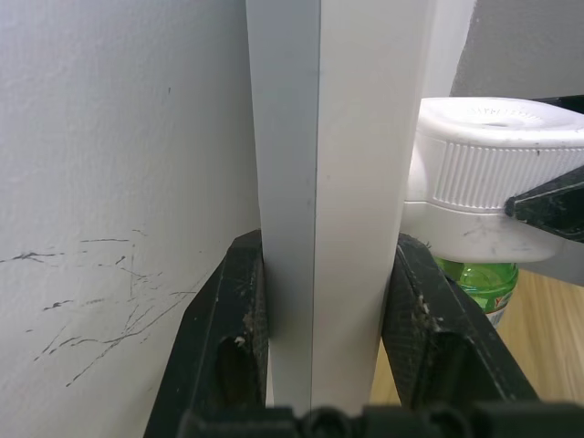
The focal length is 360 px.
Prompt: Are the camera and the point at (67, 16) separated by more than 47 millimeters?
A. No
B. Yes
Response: B.

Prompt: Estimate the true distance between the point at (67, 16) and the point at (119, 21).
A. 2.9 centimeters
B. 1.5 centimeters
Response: B.

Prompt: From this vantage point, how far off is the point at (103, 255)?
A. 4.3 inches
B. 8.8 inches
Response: A.

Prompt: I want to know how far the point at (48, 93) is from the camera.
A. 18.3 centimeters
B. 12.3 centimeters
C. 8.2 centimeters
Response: C.

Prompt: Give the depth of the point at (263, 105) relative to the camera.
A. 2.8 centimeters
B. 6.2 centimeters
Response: B.

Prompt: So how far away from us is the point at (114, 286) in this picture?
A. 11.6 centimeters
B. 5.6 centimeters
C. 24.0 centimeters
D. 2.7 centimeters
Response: A.

